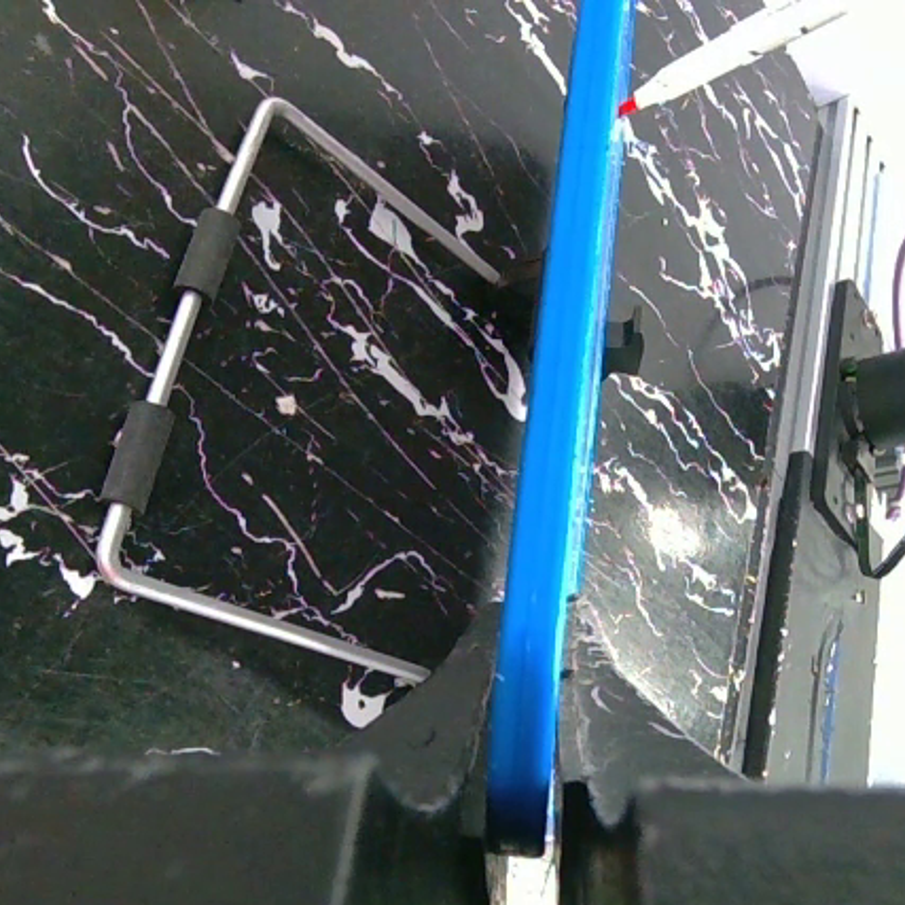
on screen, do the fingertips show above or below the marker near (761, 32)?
below
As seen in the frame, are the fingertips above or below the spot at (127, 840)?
above
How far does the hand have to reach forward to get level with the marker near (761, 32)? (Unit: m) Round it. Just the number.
0.16
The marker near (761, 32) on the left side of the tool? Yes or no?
no
